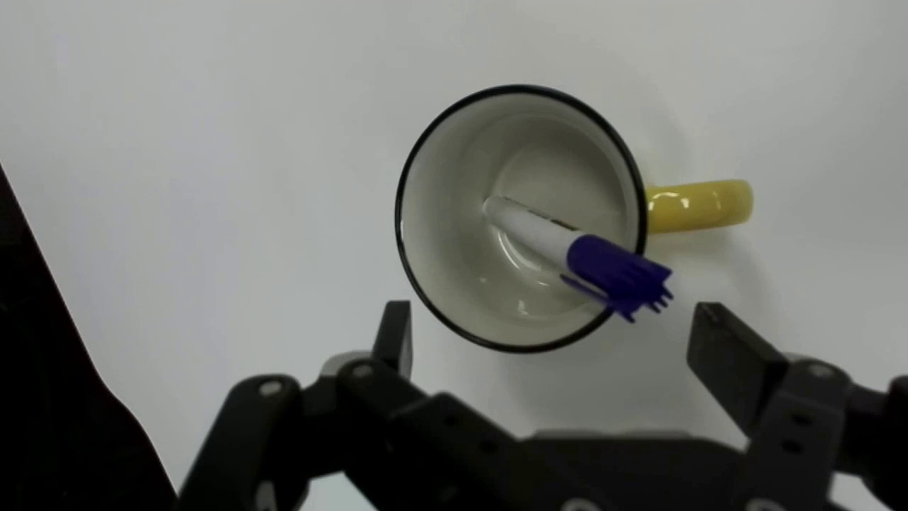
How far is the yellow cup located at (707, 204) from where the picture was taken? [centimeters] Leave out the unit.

17.6

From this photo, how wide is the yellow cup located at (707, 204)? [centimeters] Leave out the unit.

1.6

